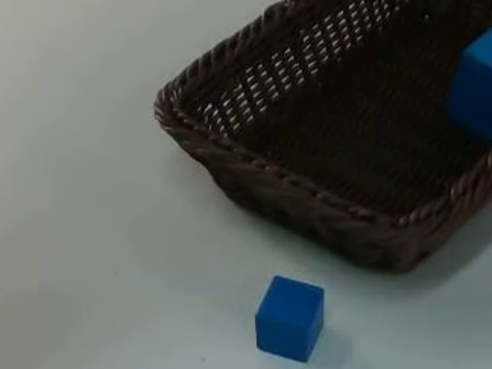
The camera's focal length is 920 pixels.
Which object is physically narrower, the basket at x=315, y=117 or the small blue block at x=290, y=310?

small blue block

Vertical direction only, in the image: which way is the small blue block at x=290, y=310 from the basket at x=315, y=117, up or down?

down

